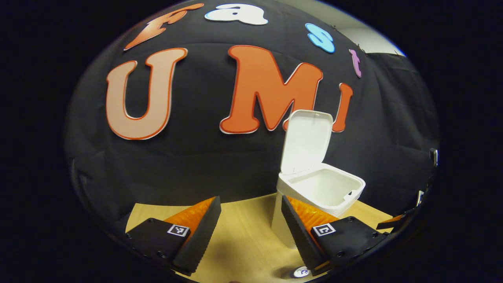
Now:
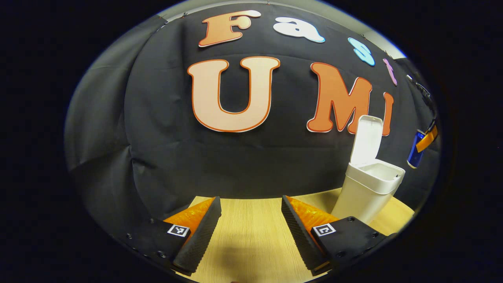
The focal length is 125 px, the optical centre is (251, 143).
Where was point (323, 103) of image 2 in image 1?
[242, 97]
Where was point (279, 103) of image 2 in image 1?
[182, 101]
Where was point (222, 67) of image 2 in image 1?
[130, 69]
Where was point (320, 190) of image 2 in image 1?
[258, 195]
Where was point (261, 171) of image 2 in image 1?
[179, 180]
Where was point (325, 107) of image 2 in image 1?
[245, 102]
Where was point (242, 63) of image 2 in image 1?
[147, 60]
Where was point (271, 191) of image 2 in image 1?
[198, 199]
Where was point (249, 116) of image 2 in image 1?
[150, 120]
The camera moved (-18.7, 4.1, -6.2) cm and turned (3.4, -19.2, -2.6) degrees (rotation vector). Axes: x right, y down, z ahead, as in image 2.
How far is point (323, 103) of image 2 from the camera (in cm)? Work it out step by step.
Match in image 1: (242, 97)
Lens distortion: too large to triangulate
Depth: about 42.4 cm
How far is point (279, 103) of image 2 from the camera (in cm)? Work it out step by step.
Match in image 1: (182, 101)
Lens distortion: too large to triangulate
Depth: about 43.2 cm
